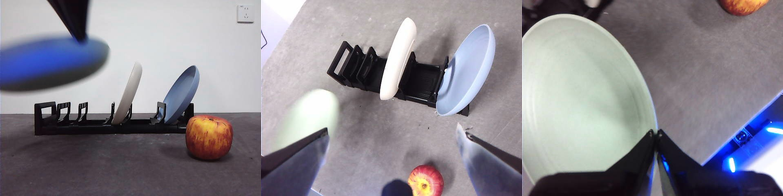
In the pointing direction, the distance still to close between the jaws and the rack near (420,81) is 37.6 cm.
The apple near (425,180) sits 6.5 cm from the gripper's fingertips.
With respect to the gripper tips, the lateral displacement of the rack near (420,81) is 7.2 cm to the right.
